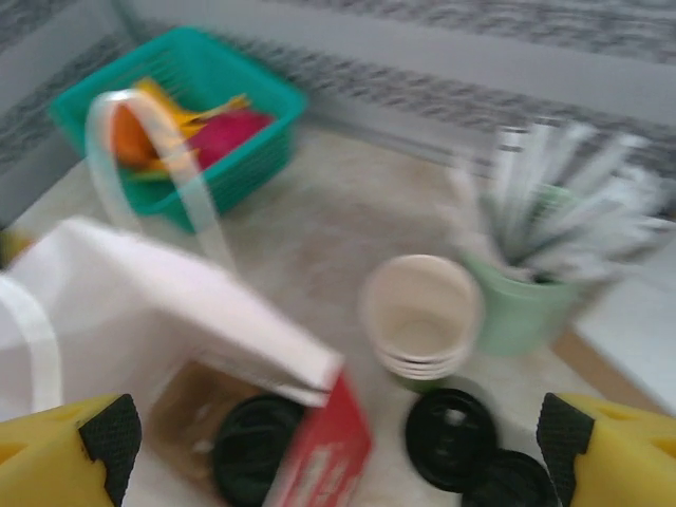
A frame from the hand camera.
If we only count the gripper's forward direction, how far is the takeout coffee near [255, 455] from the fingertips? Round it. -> ~14 cm
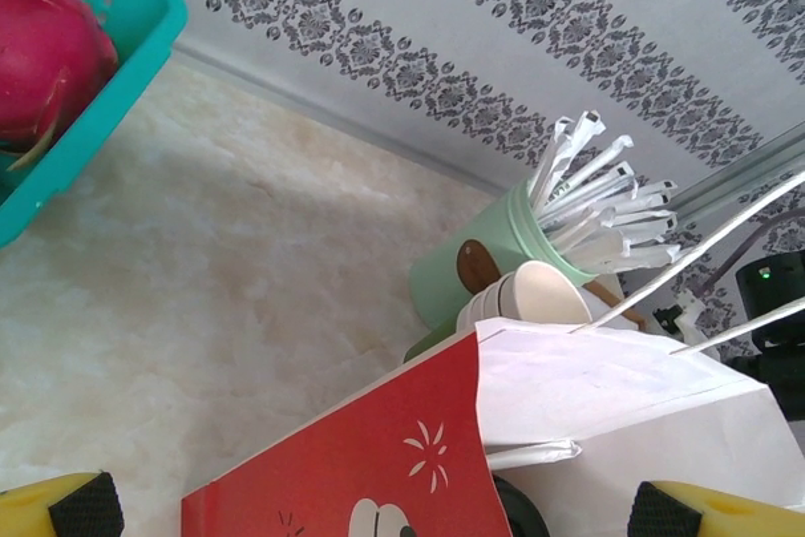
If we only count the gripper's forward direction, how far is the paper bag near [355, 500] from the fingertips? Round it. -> ~7 cm
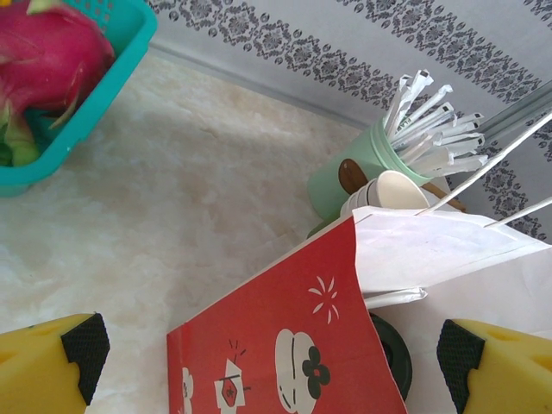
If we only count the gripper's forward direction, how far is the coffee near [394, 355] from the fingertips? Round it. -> ~15 cm
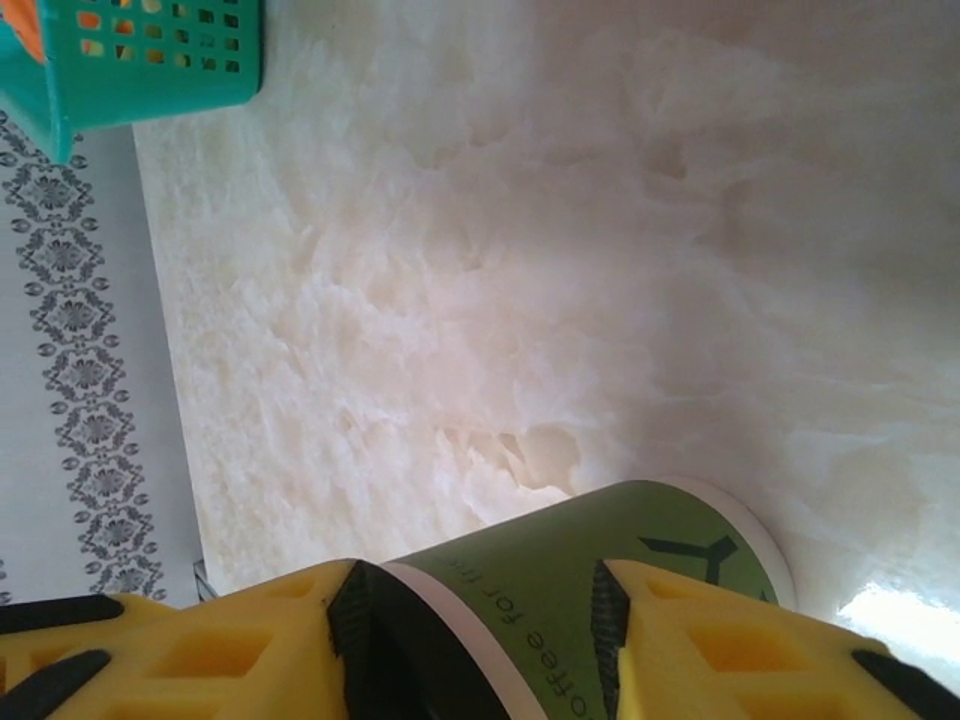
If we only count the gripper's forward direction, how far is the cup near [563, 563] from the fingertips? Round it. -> ~2 cm
